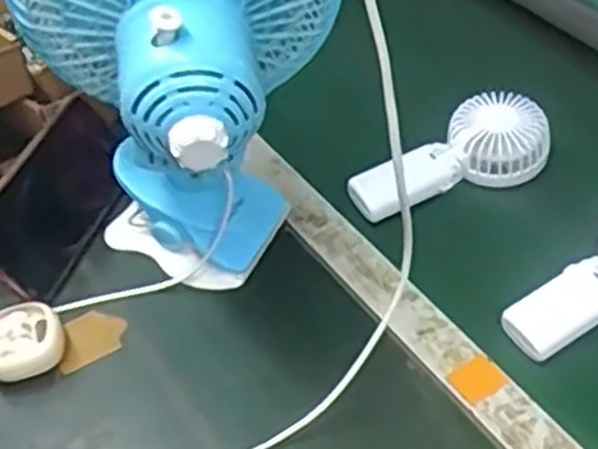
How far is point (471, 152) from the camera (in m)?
0.68
